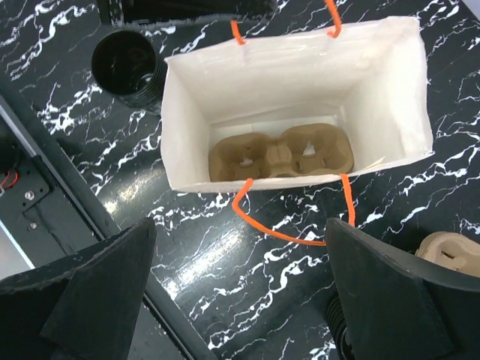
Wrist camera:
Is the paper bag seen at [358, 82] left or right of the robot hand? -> Right.
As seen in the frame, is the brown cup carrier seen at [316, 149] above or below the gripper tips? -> Above.
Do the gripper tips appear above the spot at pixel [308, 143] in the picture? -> No.
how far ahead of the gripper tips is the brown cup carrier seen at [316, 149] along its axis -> 27.7 centimeters.
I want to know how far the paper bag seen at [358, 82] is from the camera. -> 35.8 centimeters.
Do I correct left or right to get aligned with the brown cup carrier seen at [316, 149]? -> Right.
